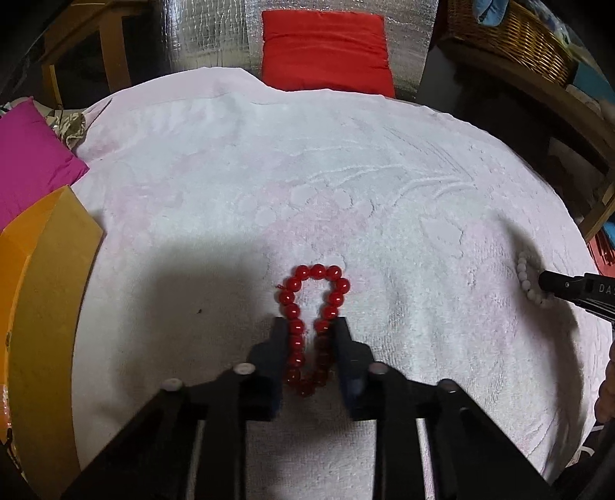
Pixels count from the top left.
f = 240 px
Work out how far the surface at 217,211 is from the camera's viewpoint.
175 mm
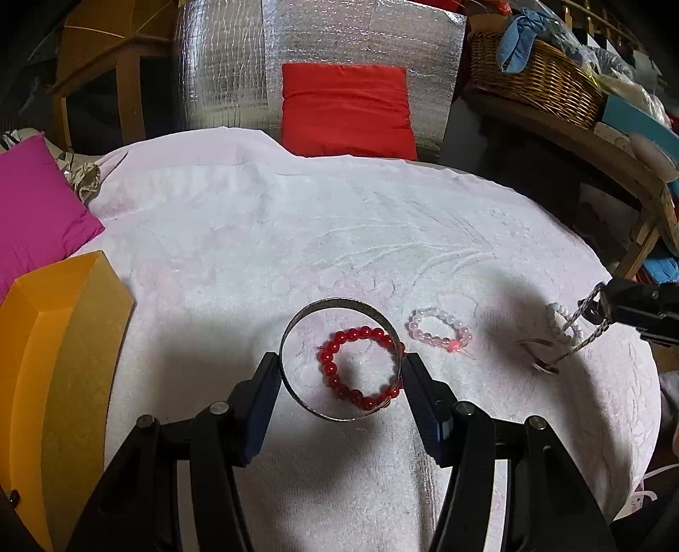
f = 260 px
Work out how far the surface at 542,218 is from the camera's viewpoint.
418 mm
